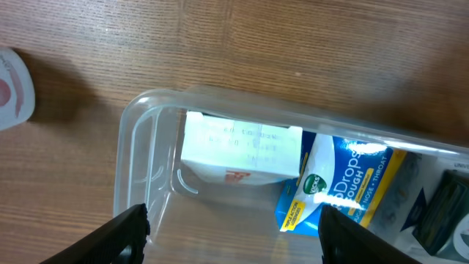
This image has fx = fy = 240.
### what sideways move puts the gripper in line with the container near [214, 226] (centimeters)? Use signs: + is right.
-2.2

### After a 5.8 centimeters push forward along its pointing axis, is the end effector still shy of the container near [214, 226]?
yes

